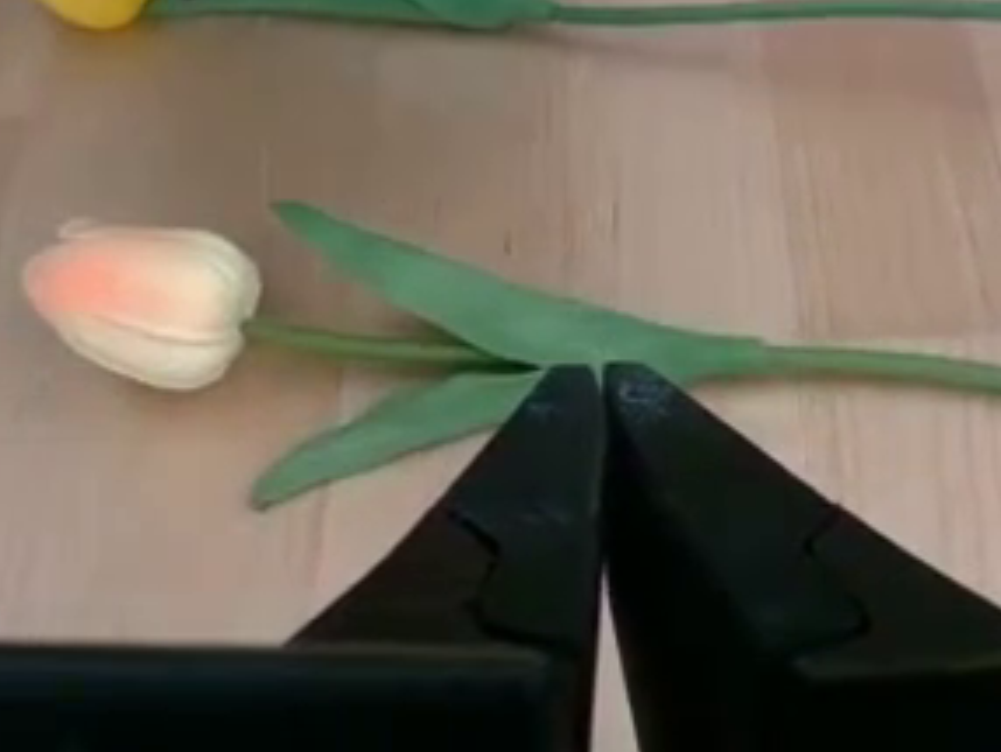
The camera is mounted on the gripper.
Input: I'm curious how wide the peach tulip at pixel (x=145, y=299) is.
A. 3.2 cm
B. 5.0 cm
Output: A
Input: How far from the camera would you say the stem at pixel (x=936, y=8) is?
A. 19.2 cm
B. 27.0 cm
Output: B
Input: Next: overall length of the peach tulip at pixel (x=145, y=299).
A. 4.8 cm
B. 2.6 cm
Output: A
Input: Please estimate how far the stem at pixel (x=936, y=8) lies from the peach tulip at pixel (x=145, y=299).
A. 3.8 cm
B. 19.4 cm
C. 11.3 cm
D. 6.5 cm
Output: B
